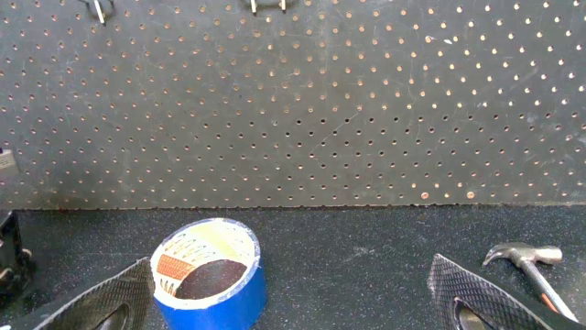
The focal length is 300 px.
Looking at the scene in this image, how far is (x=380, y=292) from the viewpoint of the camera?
0.844ft

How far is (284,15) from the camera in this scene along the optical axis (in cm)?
28.5

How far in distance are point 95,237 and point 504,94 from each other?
464mm

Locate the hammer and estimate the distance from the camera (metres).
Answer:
(525, 260), 0.260 metres

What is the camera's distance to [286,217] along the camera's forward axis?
34.9 centimetres

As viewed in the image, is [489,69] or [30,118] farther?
[30,118]

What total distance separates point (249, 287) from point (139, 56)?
0.835 ft

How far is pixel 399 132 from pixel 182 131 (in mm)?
238

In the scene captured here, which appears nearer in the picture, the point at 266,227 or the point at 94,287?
the point at 94,287

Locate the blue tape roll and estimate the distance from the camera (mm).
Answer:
[211, 272], 287 mm

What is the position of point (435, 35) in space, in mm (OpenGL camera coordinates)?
(138, 126, -284)

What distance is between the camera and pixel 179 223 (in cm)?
35.3

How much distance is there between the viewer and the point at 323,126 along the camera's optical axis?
323 mm

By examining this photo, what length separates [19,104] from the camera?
1.106 ft

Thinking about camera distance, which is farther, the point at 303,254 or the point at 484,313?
the point at 303,254

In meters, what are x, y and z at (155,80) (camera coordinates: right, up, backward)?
(-0.144, 0.093, -0.317)

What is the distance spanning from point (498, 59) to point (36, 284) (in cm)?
49.7

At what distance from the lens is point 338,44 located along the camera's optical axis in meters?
0.29

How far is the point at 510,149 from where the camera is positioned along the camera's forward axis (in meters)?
0.32
